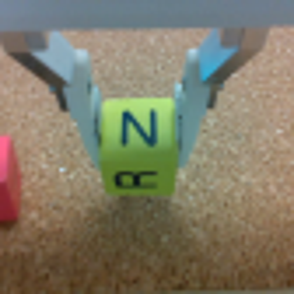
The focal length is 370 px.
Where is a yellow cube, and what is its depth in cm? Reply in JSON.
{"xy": [138, 145], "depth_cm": 19.0}
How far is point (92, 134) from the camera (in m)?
0.191
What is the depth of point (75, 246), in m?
0.202
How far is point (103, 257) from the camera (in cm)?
19.8
